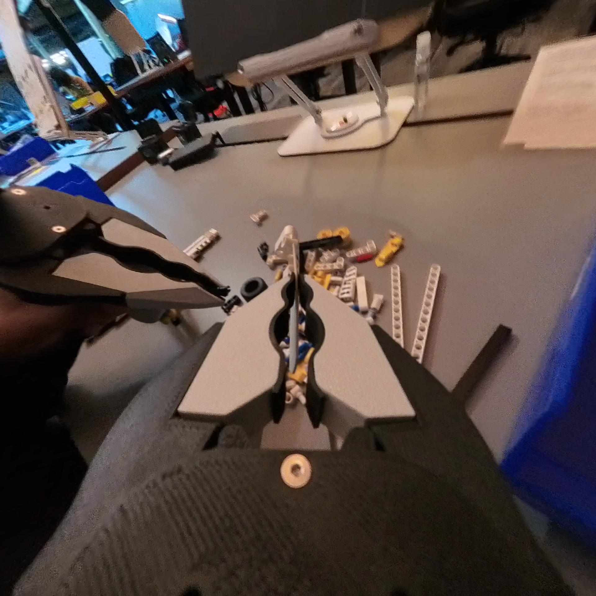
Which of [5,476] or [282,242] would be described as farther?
[5,476]

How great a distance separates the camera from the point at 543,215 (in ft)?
0.75

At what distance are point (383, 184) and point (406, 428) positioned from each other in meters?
0.34

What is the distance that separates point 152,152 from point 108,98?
3.543 ft

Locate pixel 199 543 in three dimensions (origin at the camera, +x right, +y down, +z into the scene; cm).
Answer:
(-1.6, 4.0, 4.1)

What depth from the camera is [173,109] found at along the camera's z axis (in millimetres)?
2933

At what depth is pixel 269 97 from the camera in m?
3.19

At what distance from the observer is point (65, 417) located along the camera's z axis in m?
0.27

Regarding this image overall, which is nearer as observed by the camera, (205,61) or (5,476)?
(5,476)

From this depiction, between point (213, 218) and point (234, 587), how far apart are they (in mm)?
454

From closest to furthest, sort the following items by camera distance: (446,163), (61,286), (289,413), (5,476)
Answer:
(61,286), (289,413), (5,476), (446,163)

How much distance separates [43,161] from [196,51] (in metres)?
1.63

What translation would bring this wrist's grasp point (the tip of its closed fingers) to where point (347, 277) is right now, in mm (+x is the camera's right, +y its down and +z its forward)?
(50, -7, 101)

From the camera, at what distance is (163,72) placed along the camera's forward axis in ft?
6.59

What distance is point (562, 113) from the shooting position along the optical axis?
0.30 metres

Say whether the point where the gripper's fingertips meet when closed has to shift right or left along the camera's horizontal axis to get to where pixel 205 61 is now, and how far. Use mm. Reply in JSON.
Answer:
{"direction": "left", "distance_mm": 158}

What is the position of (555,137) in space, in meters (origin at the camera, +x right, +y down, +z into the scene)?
(0.289, -0.180, 0.280)

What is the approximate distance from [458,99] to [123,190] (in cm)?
80.0

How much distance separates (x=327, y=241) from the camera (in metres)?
0.28

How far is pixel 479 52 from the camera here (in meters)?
2.10

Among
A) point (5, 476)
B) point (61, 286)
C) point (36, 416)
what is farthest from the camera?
point (36, 416)

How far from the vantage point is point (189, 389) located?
7.0 centimetres

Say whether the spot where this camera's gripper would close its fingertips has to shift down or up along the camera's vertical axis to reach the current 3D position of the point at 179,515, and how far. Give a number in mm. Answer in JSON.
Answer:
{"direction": "down", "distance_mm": 53}

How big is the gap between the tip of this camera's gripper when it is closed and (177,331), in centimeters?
20.9

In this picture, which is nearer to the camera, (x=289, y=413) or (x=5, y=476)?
(x=289, y=413)

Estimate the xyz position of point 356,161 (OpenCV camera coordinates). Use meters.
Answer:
(0.091, -0.213, 0.391)

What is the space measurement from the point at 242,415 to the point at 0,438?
33.6cm
